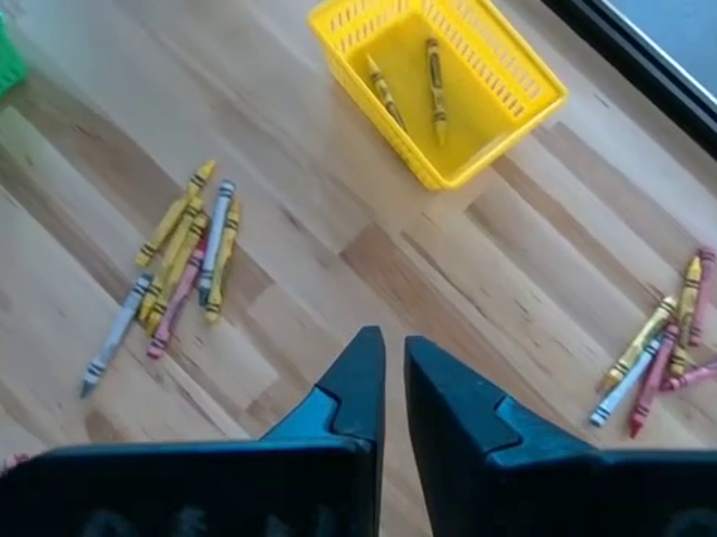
For the gripper to line up with the yellow bin at (438,88), what vertical move in the end effector's frame is needed, in centimetres? Reply in plain English. Shift 5.5 cm up to line up.
Sideways adjustment for the yellow bin at (438,88), in centimetres? Reply in plain English. Best guess: 5.0 cm to the right.
How far ahead of your fingertips is the yellow bin at (438,88), counting only the way the gripper faces, in centimetres? Reply in plain English. The yellow bin at (438,88) is 30.1 cm ahead.
